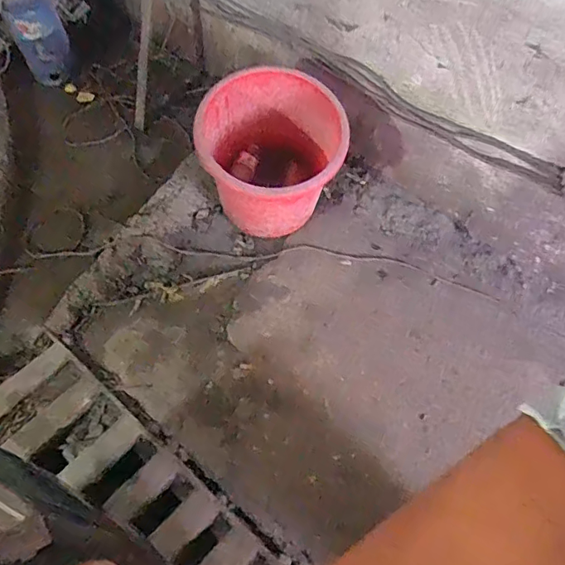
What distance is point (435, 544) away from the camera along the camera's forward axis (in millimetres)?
241

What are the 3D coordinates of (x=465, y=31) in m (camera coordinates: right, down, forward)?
(0.403, -0.553, 1.115)

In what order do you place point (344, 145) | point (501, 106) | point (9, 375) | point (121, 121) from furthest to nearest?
1. point (121, 121)
2. point (344, 145)
3. point (9, 375)
4. point (501, 106)

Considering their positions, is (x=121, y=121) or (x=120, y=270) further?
(x=121, y=121)

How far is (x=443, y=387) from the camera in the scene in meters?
1.290

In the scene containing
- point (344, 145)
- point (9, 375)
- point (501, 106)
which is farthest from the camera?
point (344, 145)

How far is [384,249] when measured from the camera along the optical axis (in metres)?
1.562

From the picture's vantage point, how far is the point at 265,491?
3.804 feet

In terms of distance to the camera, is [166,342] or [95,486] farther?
[166,342]

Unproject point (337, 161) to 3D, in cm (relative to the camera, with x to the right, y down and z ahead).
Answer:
(16.5, -36.3, 151.0)

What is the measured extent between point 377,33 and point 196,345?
91.8 cm

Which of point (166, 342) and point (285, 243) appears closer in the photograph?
point (166, 342)

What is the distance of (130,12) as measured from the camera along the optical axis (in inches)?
74.81

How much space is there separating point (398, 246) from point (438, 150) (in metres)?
0.321

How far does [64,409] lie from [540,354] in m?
1.226

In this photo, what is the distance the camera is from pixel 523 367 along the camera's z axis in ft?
4.286

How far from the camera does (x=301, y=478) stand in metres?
1.162

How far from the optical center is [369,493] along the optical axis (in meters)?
1.148

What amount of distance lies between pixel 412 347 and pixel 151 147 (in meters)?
1.089

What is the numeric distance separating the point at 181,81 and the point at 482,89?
3.420ft

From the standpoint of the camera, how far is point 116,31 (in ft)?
6.689

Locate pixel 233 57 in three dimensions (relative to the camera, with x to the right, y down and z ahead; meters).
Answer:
(-0.167, -0.763, 1.714)

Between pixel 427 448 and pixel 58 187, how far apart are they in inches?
52.12
